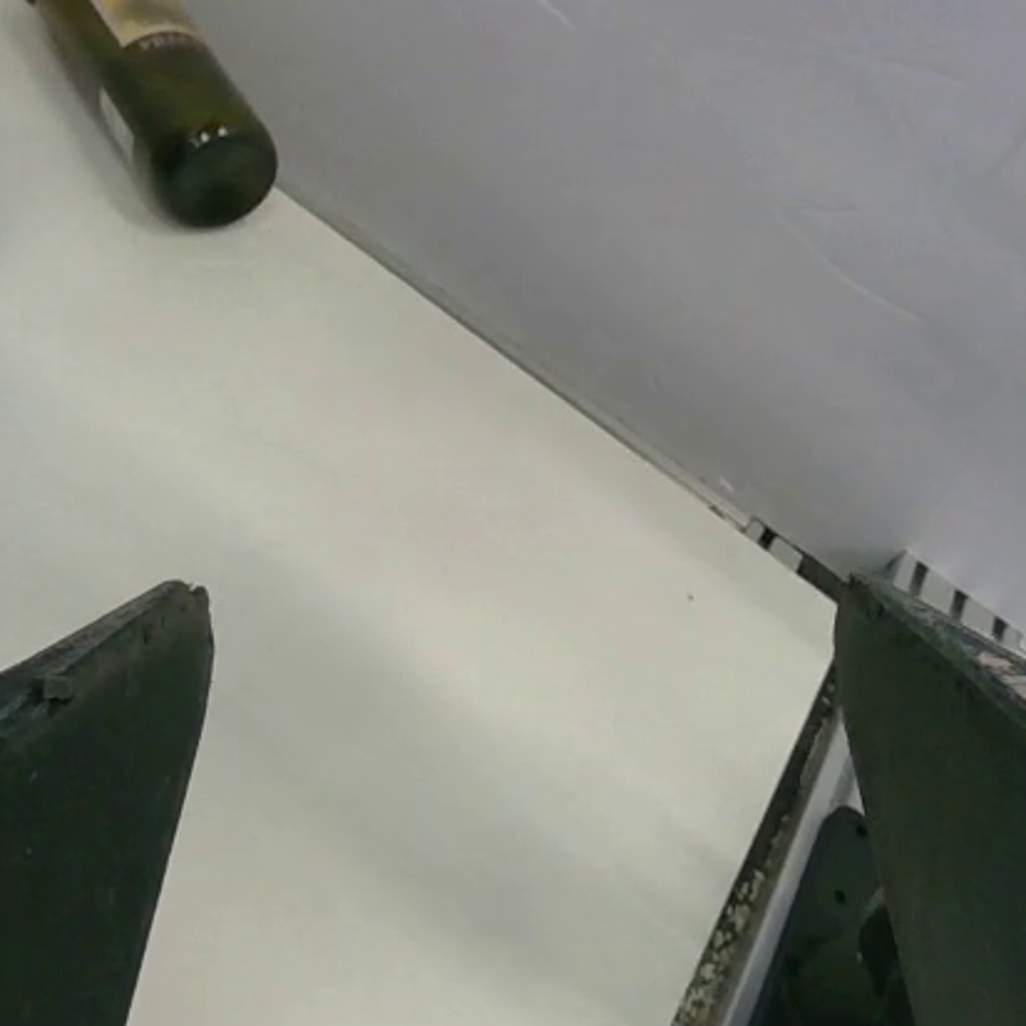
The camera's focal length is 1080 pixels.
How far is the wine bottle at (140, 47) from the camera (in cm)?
61.5
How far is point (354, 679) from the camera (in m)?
0.473
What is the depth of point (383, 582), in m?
0.512
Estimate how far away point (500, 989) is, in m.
0.412
